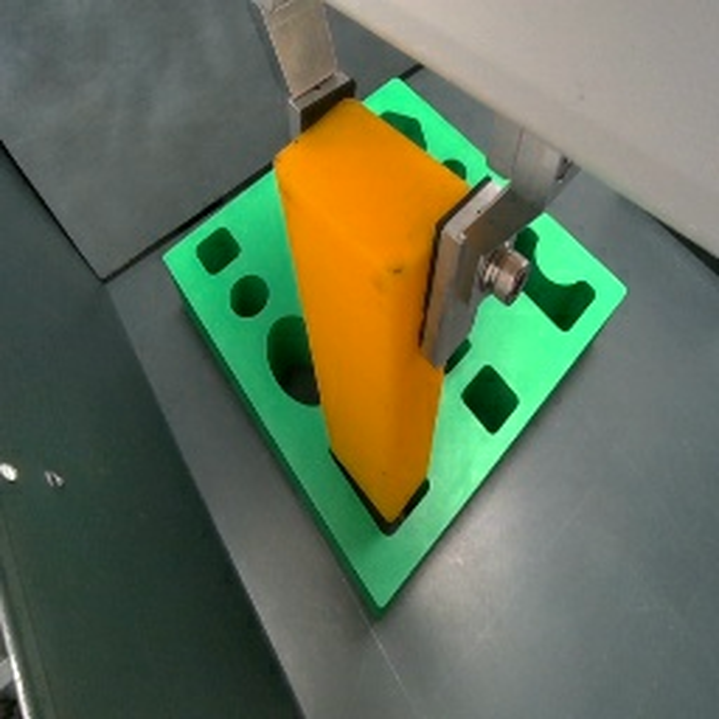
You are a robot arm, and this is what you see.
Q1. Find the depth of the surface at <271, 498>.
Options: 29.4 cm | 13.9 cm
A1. 29.4 cm

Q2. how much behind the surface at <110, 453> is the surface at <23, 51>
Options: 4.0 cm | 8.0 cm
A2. 8.0 cm

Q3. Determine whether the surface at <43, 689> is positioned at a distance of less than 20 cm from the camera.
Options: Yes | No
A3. Yes

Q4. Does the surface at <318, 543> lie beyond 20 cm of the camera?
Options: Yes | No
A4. Yes

